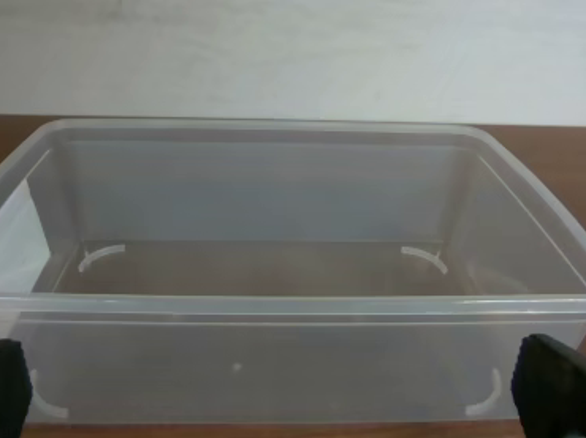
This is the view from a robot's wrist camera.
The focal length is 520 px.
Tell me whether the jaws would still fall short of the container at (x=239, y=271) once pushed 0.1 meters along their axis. yes
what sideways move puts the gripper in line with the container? left: 0.027 meters
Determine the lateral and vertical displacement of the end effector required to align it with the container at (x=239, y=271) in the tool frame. left: 0.027 meters; down: 0.156 meters
